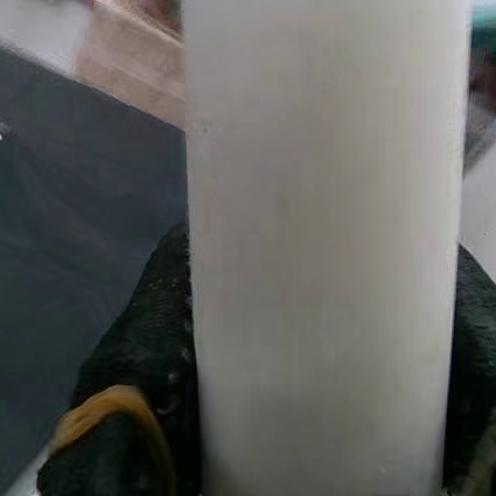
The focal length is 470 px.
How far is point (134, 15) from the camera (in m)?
0.90
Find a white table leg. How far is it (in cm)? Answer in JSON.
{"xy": [325, 169], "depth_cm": 5.2}
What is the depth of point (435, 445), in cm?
6.0
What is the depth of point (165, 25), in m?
0.93
